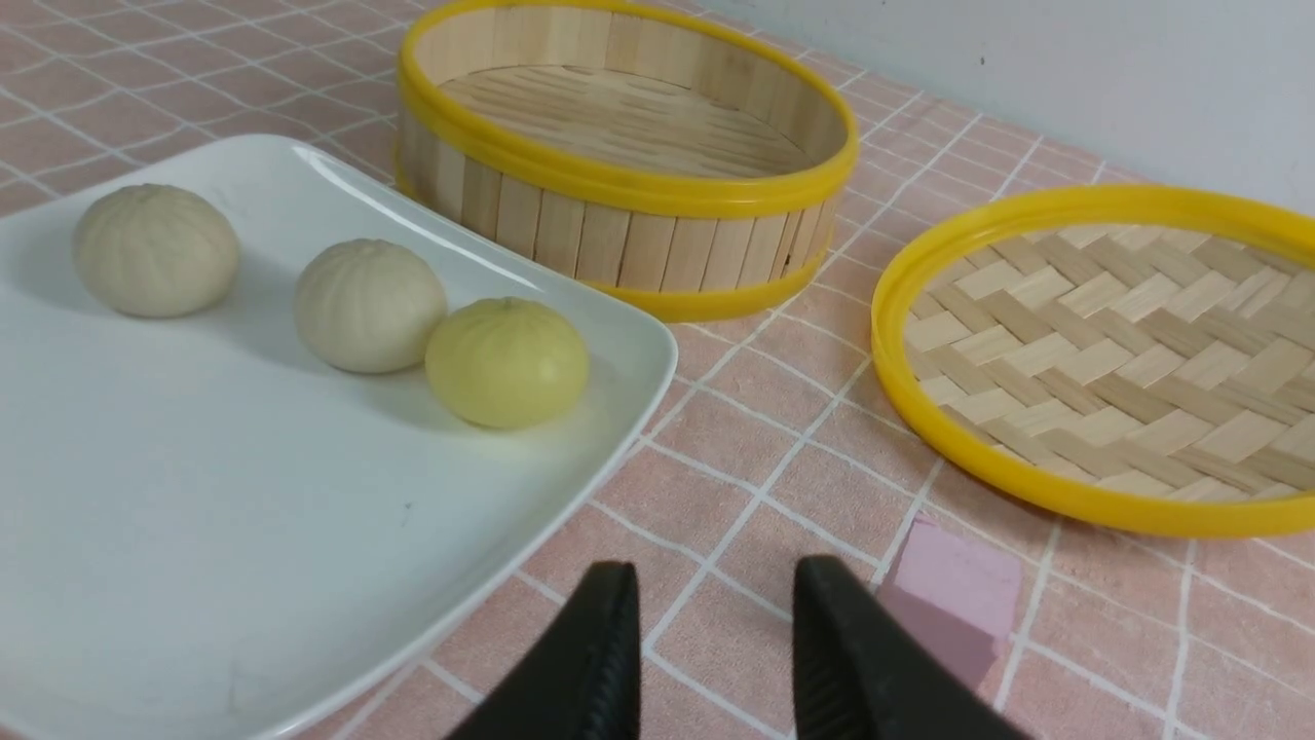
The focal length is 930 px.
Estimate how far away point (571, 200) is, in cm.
38.1
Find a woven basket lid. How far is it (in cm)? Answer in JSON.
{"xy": [1120, 349], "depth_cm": 41.8}
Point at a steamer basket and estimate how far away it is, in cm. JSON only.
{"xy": [627, 241], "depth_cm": 38.7}
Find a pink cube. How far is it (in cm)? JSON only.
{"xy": [956, 592], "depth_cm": 26.7}
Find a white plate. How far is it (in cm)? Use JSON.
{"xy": [205, 492], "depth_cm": 29.0}
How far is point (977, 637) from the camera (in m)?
0.26
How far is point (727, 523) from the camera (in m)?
0.32
